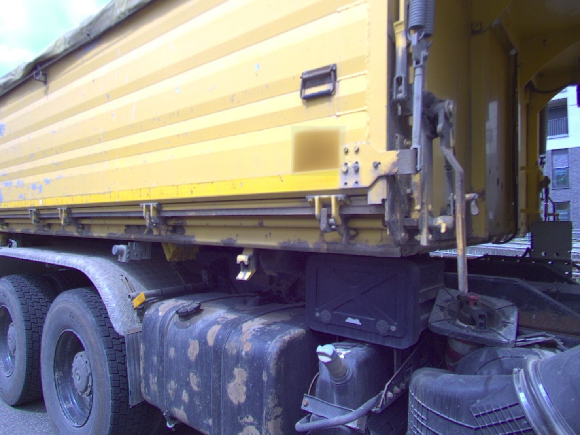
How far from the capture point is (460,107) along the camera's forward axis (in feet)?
4.23

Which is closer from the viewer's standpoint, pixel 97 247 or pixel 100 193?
pixel 100 193

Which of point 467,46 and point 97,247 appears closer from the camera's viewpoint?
point 467,46

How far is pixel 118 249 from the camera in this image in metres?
2.68

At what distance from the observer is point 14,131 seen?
2819 mm

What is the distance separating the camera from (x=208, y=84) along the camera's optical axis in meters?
1.50

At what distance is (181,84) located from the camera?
4.92 feet

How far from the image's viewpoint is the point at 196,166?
1.86 metres

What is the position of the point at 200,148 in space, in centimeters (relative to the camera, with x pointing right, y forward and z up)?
(-43, 188, 32)

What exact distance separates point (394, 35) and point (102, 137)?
130cm

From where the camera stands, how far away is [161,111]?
1546mm

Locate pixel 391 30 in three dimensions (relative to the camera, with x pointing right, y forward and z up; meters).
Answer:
(0.27, 1.10, 0.50)

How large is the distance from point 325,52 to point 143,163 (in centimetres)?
112

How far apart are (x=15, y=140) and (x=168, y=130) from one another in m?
1.68

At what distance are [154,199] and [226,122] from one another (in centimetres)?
51

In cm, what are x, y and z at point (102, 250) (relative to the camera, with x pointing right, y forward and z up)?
(-130, 267, -22)

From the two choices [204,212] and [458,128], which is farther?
[204,212]

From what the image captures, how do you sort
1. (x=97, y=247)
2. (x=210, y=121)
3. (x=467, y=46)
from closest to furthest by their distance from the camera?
(x=467, y=46), (x=210, y=121), (x=97, y=247)

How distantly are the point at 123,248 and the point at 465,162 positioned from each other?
235 cm

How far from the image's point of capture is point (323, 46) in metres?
1.08

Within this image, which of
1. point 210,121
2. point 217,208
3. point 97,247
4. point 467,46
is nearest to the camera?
point 467,46

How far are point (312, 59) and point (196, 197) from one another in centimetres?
68

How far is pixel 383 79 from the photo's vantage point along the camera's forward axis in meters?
1.13
